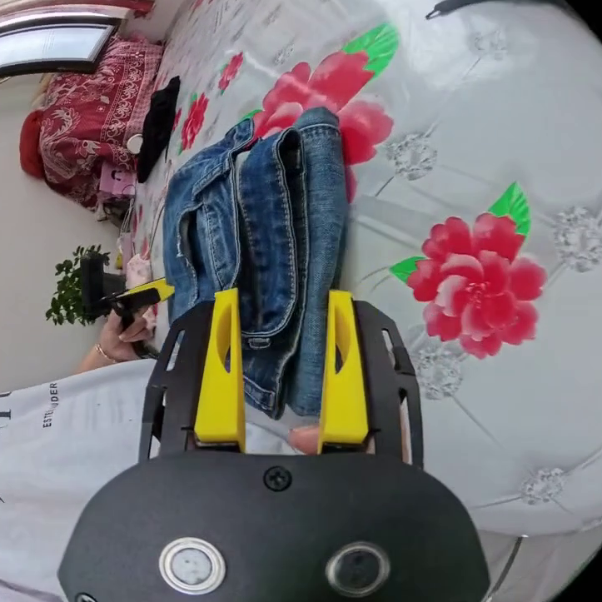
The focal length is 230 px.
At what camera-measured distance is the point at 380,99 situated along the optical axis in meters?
0.14

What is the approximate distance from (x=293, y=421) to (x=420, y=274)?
19.4cm

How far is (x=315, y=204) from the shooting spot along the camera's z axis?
0.501 feet

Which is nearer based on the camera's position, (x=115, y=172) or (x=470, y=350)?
(x=470, y=350)

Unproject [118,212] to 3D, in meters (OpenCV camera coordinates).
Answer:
(-1.087, -0.543, 1.079)

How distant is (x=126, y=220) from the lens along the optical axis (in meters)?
1.06

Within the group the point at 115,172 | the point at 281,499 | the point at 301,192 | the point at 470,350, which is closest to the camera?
the point at 281,499

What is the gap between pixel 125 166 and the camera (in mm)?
898

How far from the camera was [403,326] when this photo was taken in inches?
5.97

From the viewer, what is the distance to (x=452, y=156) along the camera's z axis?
11.6 cm

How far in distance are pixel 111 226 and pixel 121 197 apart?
0.39 meters

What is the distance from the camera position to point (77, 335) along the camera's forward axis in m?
1.05

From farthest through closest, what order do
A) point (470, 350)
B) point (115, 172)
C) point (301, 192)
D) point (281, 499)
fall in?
1. point (115, 172)
2. point (301, 192)
3. point (470, 350)
4. point (281, 499)

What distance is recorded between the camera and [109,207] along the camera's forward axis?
1.06 m

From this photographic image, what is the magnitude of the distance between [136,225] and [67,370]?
1.11 metres

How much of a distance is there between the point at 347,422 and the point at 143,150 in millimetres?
953

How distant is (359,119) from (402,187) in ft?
0.24

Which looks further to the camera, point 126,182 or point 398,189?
point 126,182

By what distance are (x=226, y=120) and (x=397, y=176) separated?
1.040 ft

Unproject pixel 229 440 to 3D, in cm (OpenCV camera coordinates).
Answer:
(-2.0, 4.1, 5.9)

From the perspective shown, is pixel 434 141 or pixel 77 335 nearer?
pixel 434 141

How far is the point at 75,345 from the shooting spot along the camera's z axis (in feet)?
3.40

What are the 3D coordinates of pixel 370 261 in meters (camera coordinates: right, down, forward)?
(0.051, -0.028, 0.165)
